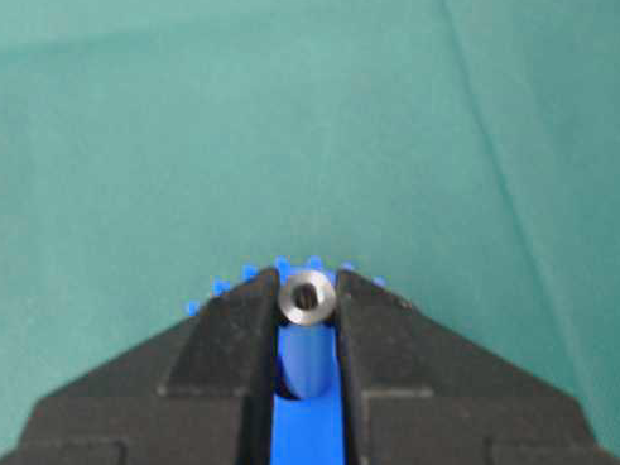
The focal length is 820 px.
Prompt: Please give distance of the little silver pin end-on at (308, 295) from the surface at (475, 216).
Response: 12.3 centimeters

Prompt: i need the depth for the surface at (475, 216)
Response: 27.1 centimeters

Prompt: how much further is the surface at (3, 363) than the little silver pin end-on at (308, 295) from the cam
Response: 9.1 centimeters

Prompt: If I'm looking through this camera, how far away is the surface at (133, 90)?
Response: 30.0 centimeters

Prompt: Which of the surface at (436, 410) and the surface at (342, 260) is at the greater distance from the camera?
Response: the surface at (342, 260)

Prompt: Depth to the surface at (363, 42), please.
Response: 30.6 centimeters

Prompt: What's the distance between the surface at (436, 410) and the surface at (133, 90)?
Response: 23.3 centimeters

